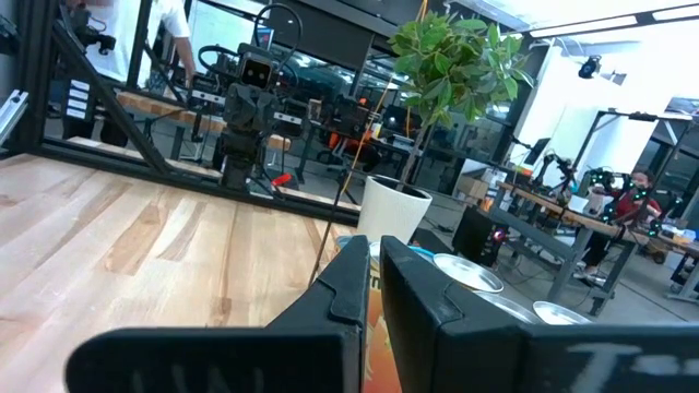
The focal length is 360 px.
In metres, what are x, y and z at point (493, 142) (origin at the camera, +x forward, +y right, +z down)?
(5.020, 2.080, -0.720)

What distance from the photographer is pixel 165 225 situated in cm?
50.9

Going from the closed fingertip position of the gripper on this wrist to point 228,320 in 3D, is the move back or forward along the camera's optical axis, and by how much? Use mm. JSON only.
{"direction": "forward", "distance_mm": 257}

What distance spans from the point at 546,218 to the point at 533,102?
2285 millimetres

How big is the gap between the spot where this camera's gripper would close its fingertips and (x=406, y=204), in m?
0.55

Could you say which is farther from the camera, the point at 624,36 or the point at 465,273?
the point at 624,36

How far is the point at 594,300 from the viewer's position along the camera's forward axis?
3165 millimetres

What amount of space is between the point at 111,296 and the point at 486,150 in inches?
205.76

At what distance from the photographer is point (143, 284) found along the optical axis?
1.228 feet

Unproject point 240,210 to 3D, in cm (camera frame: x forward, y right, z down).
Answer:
(65.4, -19.3, 3.1)

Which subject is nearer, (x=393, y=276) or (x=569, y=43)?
(x=393, y=276)

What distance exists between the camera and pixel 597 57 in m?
4.69

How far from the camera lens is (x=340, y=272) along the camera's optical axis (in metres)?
0.08

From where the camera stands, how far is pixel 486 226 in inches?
137.89

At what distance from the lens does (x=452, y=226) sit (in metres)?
3.85

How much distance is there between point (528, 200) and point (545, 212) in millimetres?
218

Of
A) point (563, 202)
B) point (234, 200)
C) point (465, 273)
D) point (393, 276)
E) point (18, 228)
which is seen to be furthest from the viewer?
point (563, 202)

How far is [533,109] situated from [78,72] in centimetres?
543.9

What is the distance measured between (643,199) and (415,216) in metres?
3.58

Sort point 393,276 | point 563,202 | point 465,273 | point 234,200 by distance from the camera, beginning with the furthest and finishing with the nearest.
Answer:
point 563,202, point 234,200, point 465,273, point 393,276

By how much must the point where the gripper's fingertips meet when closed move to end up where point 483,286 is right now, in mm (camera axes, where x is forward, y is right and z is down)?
(186, 104, 59)

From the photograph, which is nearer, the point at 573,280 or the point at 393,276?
the point at 393,276

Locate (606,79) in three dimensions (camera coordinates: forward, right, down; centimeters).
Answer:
(477.4, 353.9, -154.9)

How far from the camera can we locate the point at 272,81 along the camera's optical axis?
583 millimetres

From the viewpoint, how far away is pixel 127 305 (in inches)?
13.35

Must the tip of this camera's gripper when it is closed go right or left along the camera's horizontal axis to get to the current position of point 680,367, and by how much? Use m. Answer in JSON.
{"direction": "right", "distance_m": 0.023}

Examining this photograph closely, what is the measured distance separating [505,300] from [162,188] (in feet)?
1.94
